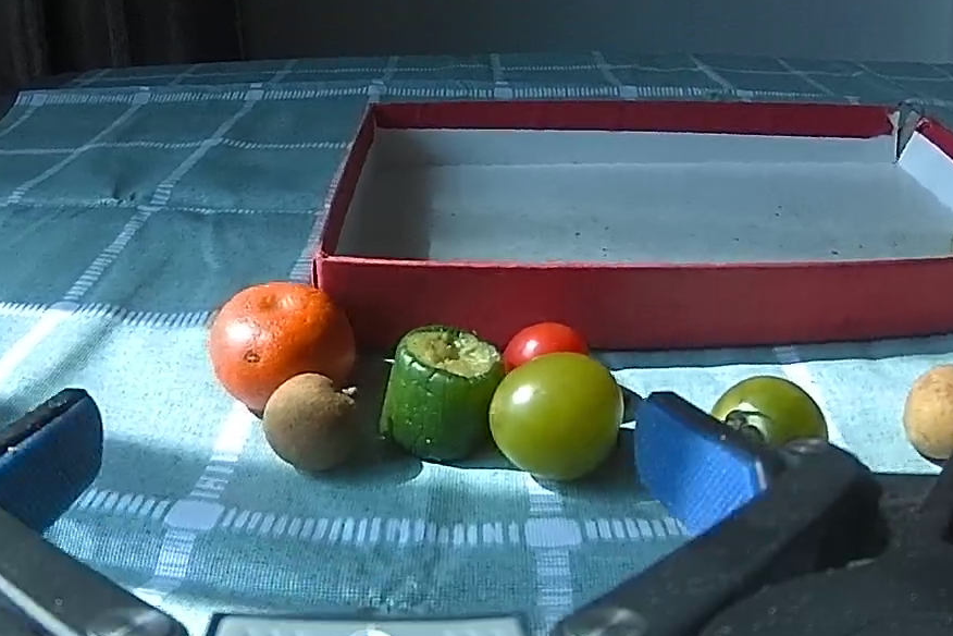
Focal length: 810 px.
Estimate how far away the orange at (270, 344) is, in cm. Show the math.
Actual size ≈ 4.2 cm
Endpoints: (212, 363), (346, 321)
Size in pixels = √((346 - 212)² + (363 - 321)²) = 140 px
Distance = focal length · actual size / size in pixels = 810 · 4.2 / 140 = 24.3 cm
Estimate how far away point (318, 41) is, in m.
1.409
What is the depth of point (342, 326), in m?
0.245
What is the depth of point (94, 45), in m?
1.052
